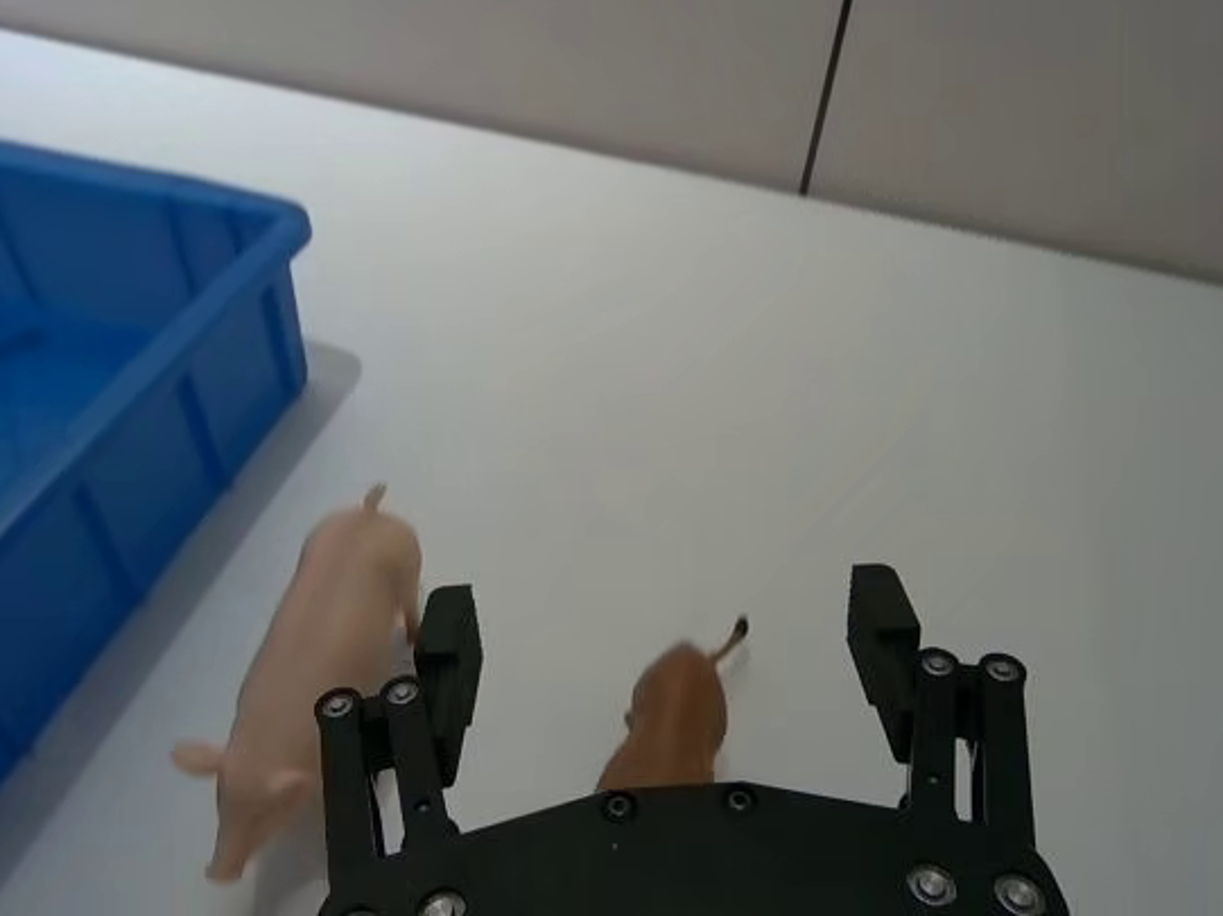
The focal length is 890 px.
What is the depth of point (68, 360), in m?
0.334
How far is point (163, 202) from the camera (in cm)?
30.7
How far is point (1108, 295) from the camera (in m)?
0.441
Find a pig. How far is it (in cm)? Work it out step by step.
Location: (353, 589)
Endpoints: (218, 813), (404, 522)
Span in pixels = √((404 - 218)² + (813 - 522)²) = 345 px
Physical span ≈ 7.9 cm
Distance from the camera = focal length · physical span / span in pixels = 890 · 7.9 / 345 = 20.4 cm
